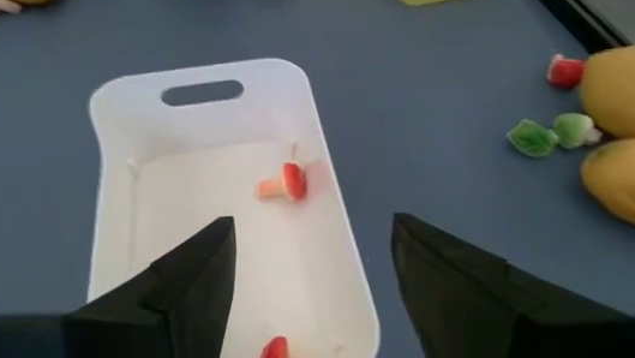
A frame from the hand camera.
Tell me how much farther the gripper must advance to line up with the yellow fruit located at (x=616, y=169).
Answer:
Roughly 5.6 in.
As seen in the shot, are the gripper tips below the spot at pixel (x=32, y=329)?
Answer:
No.
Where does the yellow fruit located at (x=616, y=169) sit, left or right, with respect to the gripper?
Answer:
That's right.
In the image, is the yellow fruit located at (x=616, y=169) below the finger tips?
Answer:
No.
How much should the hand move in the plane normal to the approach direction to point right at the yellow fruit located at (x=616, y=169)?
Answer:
Move the gripper 8.5 in to the right and 1.3 in down.
